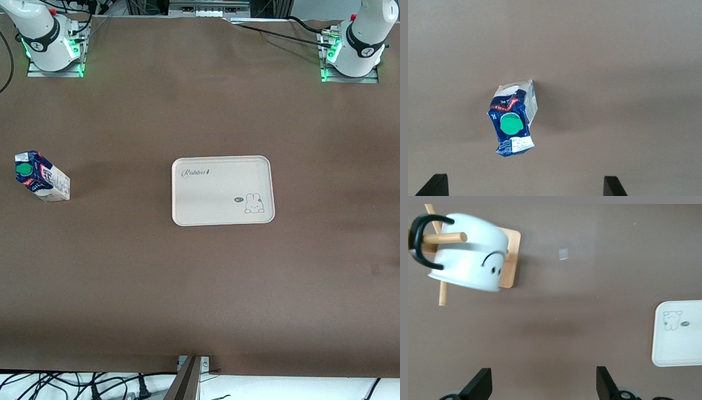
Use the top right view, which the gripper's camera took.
Query: The milk at (512, 119), left or right of the fingertips, and how much, in inches?
Result: 1.5 inches left
Query: How far must the end effector move forward until its tips are level with the milk at (512, 119), in inches?
Result: 9.2 inches
